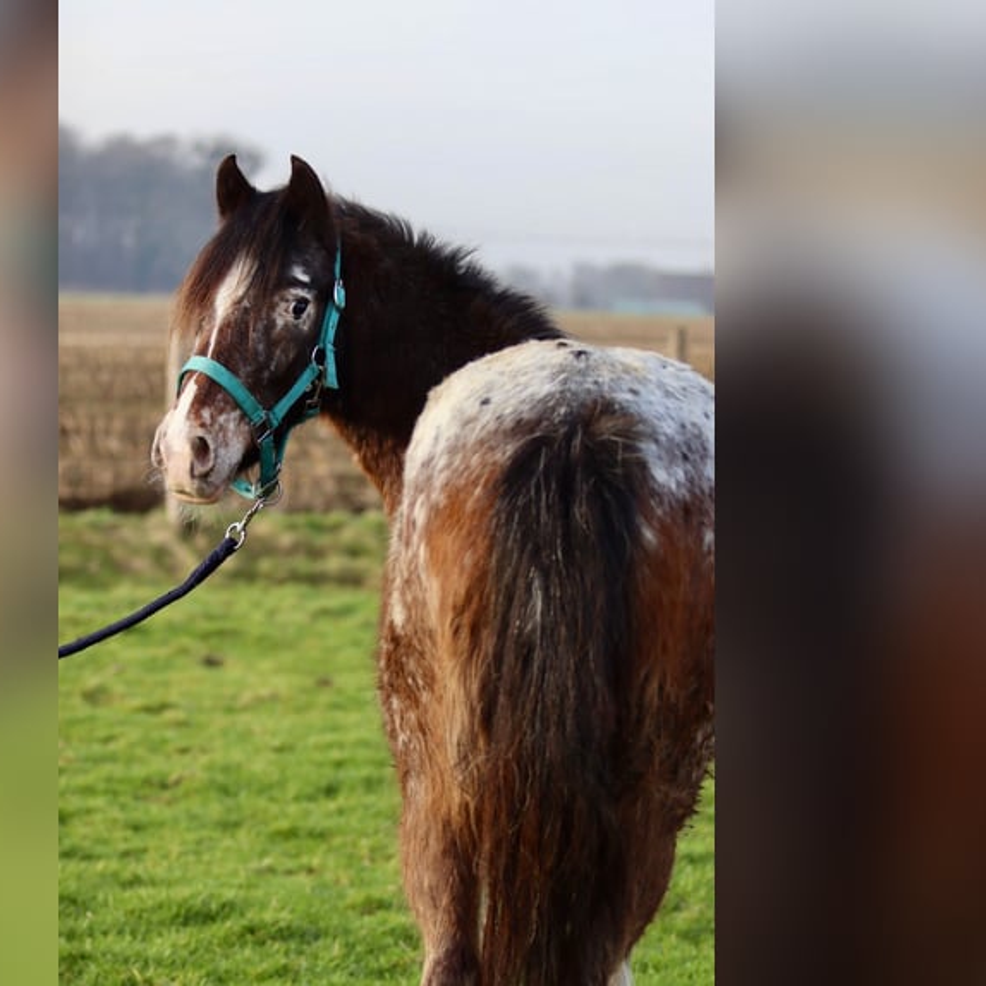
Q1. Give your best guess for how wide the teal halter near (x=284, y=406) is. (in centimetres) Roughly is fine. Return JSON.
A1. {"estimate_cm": 21}

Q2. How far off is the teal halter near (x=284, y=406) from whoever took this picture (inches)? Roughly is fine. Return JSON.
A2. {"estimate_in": 109}

